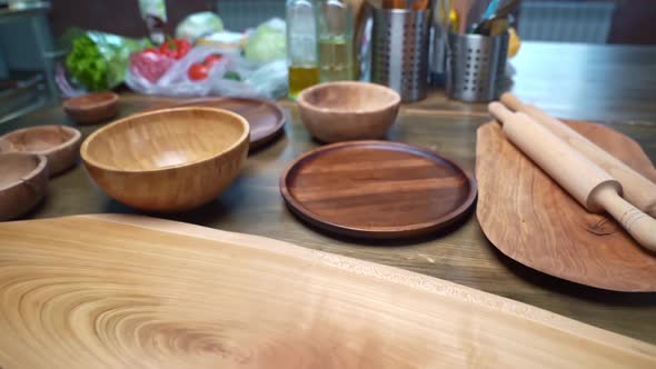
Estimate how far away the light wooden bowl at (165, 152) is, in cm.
55.7
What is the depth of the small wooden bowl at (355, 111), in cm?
73.0
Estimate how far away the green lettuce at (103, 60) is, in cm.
106.6
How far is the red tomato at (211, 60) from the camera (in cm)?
108.7
